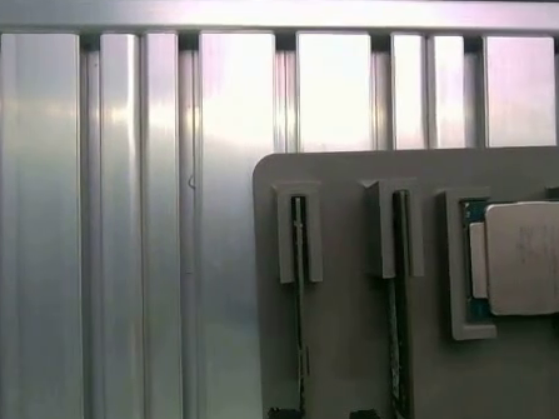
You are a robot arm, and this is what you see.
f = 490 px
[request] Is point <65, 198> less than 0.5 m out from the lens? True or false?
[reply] True
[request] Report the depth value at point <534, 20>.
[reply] 0.211 m
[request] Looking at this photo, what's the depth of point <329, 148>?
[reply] 0.205 m
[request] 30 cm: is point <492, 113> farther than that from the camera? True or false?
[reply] False
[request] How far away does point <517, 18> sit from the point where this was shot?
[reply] 0.211 m
